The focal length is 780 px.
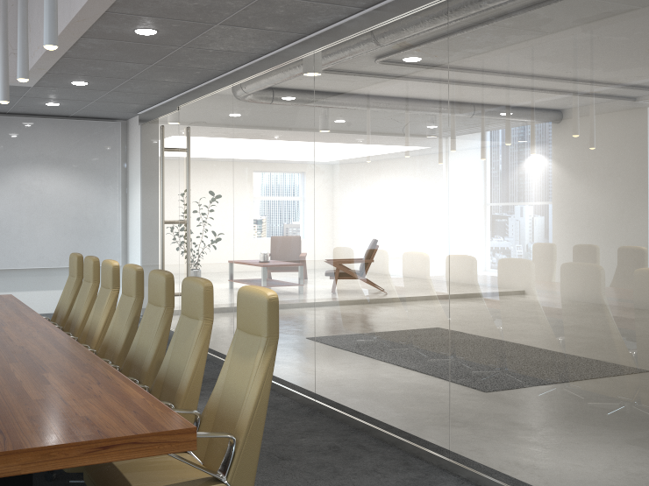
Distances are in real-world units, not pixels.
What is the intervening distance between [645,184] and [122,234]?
10.6 m

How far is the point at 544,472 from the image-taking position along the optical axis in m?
4.79

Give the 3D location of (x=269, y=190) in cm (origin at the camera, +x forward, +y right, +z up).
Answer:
(813, -58, 55)

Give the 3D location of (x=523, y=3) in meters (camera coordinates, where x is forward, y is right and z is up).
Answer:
(4.84, 1.23, 1.49)

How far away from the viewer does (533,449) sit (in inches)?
192

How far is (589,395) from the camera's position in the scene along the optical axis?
4.47 metres

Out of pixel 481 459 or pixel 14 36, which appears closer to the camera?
pixel 481 459

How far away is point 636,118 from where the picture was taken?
163 inches

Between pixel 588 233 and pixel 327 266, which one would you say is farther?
pixel 327 266

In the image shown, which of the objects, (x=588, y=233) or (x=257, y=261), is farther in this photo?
(x=257, y=261)

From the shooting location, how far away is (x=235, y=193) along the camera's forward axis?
8.96 metres

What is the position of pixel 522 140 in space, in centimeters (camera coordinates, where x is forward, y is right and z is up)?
(488, 122, 64)

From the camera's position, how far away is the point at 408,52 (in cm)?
591

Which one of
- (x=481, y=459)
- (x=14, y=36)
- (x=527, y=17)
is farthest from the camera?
(x=14, y=36)

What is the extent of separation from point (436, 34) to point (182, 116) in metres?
5.69

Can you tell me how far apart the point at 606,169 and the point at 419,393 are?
233 cm

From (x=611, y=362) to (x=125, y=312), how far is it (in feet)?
12.4

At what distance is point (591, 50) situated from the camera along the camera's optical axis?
4.39m

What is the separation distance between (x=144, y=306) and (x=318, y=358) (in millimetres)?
5854

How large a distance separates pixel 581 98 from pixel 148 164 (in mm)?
8699

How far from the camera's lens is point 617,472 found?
4320 millimetres

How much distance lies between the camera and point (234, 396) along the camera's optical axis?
170 inches

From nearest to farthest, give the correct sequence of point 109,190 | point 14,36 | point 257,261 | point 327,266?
1. point 327,266
2. point 257,261
3. point 14,36
4. point 109,190
